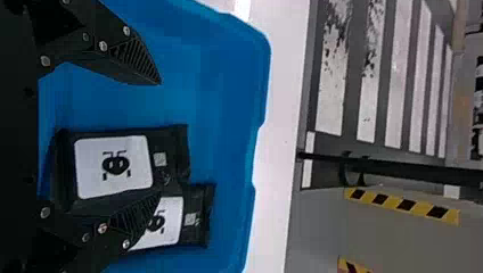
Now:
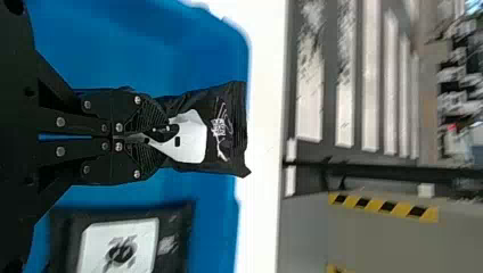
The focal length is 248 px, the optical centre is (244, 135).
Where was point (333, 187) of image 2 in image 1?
[350, 182]
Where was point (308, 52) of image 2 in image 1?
[333, 44]
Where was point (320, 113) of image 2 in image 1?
[342, 106]
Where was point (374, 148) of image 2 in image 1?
[398, 144]
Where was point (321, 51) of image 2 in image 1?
[347, 43]
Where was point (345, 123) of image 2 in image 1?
[368, 117]
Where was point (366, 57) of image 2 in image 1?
[395, 49]
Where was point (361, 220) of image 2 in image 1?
[377, 216]
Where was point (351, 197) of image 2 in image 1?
[368, 193]
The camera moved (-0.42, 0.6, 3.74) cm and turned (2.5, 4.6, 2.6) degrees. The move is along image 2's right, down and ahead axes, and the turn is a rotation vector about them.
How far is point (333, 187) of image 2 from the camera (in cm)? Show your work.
Same point in image 1: (350, 182)
Lens distortion: small
Corrected for the turn = (350, 182) rotated by (-2.5, -4.6, -2.6) degrees = (330, 187)
Shift in x = 330 - 333 = -3 px, too small to triangulate
Estimated depth: about 226.4 cm
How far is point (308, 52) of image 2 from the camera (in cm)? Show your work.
Same point in image 1: (333, 44)
Lens distortion: small
Corrected for the turn = (333, 44) rotated by (-2.5, -4.6, -2.6) degrees = (306, 55)
Shift in y = 55 - 52 = 3 px, too small to triangulate
Estimated depth: about 205.2 cm
